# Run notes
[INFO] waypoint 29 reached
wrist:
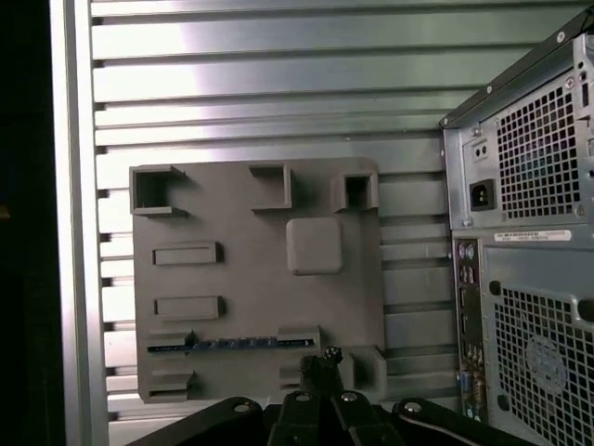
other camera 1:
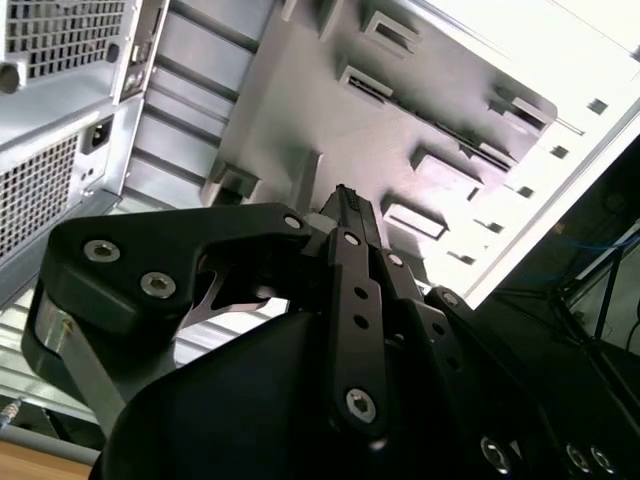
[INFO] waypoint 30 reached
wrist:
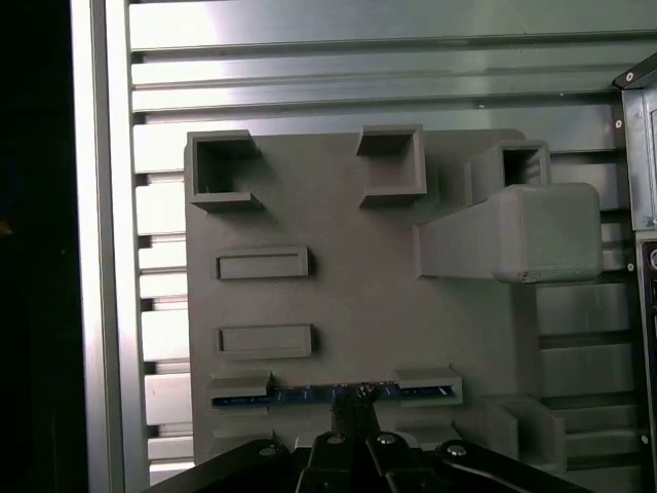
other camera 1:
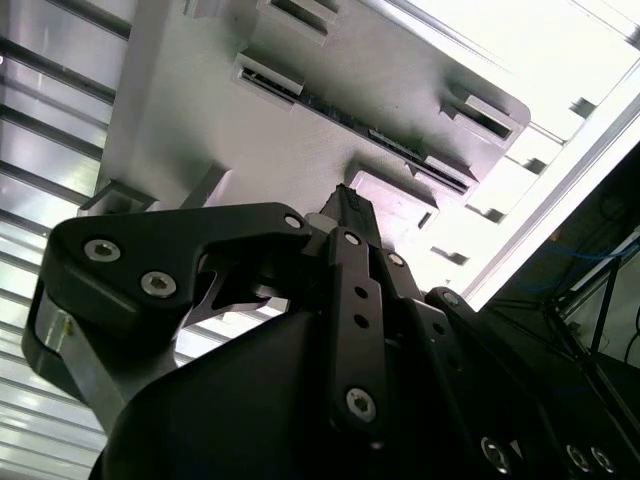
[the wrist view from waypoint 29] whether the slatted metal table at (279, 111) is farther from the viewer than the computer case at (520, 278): Yep.
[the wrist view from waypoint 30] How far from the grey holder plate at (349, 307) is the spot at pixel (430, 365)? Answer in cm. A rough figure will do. 6cm.
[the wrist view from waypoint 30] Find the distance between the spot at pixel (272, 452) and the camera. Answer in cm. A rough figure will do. 11cm.
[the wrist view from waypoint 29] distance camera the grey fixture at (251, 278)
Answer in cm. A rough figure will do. 32cm.
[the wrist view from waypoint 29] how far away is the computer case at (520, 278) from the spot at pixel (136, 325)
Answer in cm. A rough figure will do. 30cm.
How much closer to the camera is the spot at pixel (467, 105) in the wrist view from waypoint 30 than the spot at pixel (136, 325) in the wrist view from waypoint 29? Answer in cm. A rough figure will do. 6cm.
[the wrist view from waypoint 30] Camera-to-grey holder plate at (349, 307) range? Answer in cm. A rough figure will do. 25cm.
